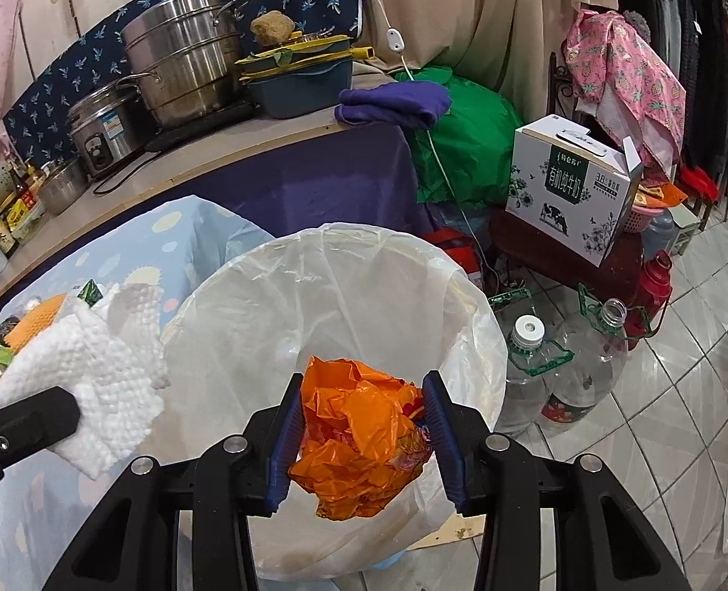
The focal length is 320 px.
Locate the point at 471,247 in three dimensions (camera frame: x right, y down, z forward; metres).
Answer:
(0.289, -0.129, 0.832)

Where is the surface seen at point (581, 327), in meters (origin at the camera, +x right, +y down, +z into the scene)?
(0.493, 0.071, 0.616)

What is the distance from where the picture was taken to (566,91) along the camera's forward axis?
2.286 ft

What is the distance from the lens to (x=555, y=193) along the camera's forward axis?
1.867 feet

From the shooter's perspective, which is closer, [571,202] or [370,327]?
[370,327]

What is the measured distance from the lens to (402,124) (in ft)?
1.514

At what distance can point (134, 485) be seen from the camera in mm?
53

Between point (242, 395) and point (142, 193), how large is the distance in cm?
42.1

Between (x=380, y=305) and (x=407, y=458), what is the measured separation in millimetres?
211

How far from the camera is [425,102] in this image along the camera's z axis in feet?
1.429

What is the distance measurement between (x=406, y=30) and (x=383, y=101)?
1.626 ft

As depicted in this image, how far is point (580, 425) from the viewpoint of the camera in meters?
0.763

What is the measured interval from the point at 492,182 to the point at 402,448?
68.9 cm

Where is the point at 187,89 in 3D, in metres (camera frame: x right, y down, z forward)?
(-0.386, -0.452, 0.525)

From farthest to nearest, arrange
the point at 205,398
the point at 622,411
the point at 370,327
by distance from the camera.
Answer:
the point at 622,411 → the point at 370,327 → the point at 205,398

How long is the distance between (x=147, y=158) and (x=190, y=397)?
70.8 centimetres

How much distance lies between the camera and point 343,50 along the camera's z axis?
1.570 ft

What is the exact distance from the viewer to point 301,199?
65.3 cm

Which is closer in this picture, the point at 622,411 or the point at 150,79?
the point at 150,79

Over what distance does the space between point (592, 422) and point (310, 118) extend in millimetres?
1092

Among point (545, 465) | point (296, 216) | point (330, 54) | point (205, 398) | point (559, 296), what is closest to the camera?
point (545, 465)

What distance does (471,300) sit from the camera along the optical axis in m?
0.196

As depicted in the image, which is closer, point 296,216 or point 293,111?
point 293,111
